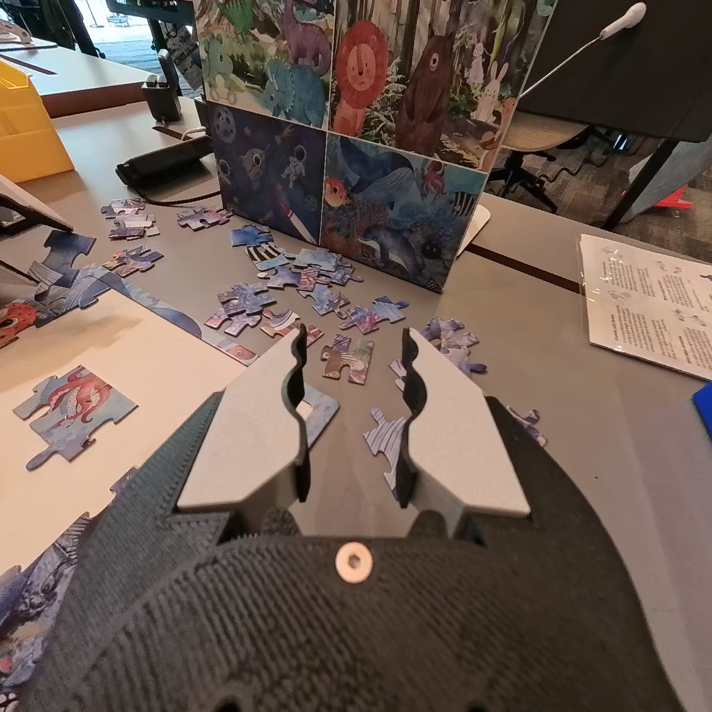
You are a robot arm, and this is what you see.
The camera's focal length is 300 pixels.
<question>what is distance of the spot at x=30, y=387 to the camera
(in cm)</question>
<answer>The spot at x=30, y=387 sits about 21.7 cm away.</answer>
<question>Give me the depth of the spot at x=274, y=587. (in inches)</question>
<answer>That's 1.8 in.</answer>
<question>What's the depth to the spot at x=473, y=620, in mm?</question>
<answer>About 44 mm from the camera.</answer>
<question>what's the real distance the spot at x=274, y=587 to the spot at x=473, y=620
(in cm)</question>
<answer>Estimated: 3.0 cm.</answer>
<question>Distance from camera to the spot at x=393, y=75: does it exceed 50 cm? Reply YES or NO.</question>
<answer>NO</answer>
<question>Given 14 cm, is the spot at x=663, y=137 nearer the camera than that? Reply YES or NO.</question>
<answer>NO</answer>
